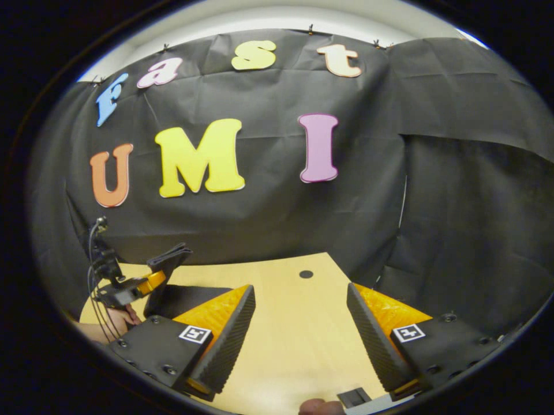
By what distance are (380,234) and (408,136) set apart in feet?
2.02

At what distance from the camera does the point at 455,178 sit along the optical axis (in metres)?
0.51

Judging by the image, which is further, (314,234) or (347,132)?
(314,234)

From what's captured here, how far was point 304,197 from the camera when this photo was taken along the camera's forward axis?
76.0cm

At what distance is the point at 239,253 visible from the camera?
800 millimetres

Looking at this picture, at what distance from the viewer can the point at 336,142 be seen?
705 millimetres

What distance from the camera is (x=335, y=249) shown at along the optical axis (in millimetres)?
858

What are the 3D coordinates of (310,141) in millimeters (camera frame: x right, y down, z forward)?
(129, -303, 689)

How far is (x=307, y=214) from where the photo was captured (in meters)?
0.79

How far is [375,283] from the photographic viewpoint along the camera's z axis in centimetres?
96.3

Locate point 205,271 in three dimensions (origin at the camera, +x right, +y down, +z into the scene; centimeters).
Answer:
(-33.1, 32.0, 73.9)

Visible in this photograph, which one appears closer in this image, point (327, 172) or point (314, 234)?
point (327, 172)

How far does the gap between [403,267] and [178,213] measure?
1.18 m

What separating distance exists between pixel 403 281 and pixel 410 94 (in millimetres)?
1177

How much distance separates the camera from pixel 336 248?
0.86 meters

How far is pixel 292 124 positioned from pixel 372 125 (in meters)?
0.39

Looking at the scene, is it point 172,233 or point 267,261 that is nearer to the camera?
point 172,233

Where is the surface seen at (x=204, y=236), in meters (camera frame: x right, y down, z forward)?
(-0.313, 0.138, 0.740)

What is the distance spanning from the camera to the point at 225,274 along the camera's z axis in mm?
721

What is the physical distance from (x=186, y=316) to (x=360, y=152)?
86.1 cm

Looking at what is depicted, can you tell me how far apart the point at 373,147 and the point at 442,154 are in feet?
1.15
